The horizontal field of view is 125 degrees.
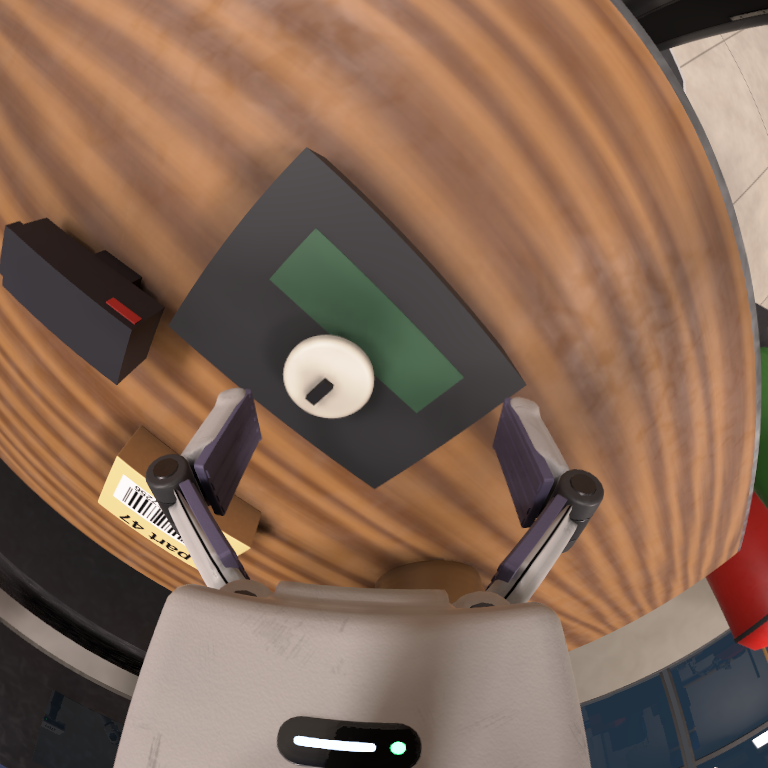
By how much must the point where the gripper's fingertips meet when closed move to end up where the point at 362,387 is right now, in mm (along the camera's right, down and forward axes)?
(-8, -12, 44)

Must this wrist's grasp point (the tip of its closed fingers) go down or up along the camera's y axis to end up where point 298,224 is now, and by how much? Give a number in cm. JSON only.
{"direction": "up", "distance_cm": 9.2}

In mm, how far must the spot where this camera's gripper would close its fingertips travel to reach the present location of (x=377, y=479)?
122

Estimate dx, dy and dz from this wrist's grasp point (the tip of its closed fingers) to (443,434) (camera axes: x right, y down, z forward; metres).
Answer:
(0.041, 0.019, 0.087)

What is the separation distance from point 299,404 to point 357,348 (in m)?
0.045

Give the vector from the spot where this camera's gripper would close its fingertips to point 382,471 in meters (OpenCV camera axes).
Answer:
(0.002, 0.048, 0.104)

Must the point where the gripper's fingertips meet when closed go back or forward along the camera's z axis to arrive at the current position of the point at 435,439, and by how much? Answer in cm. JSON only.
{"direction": "forward", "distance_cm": 8.9}

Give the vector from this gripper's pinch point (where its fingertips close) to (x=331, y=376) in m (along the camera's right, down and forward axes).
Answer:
(-0.024, -0.017, 0.040)

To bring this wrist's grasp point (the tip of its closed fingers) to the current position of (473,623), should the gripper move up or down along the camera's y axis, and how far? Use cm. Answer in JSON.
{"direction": "down", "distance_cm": 2.5}

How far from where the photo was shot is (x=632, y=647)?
2.369m

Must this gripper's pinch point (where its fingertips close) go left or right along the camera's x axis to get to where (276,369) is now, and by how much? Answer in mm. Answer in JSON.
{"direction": "left", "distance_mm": 60}

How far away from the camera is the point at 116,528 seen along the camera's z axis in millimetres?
406

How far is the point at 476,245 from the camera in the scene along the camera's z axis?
0.699ft

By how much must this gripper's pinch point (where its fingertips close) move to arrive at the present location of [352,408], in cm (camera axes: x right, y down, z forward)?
(-1.4, 0.0, 5.0)

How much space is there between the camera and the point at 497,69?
150mm

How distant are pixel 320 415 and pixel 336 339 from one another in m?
0.045

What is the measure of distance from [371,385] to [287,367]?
1.73 inches

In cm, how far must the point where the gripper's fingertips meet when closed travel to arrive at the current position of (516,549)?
7.6

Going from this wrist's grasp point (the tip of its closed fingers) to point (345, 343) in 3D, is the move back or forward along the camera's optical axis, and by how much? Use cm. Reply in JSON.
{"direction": "forward", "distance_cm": 3.4}

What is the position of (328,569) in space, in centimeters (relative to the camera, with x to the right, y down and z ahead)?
(-7.3, 24.3, 41.3)
